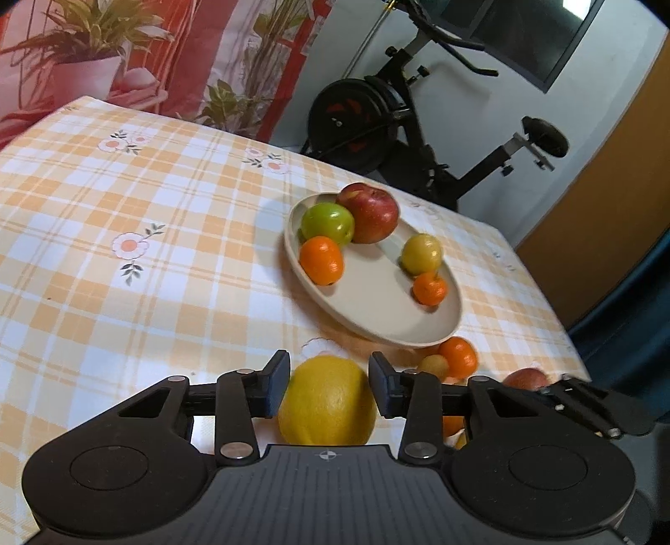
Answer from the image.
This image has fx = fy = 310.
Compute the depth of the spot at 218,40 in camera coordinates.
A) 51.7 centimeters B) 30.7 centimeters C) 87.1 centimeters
A)
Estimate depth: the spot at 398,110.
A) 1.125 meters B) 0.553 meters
A)
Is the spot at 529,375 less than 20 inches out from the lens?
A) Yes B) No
A)
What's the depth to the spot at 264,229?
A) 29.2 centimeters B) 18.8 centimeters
A)
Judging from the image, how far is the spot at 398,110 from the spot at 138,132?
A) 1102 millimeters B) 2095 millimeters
A)
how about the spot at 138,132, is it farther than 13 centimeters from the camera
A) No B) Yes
B)
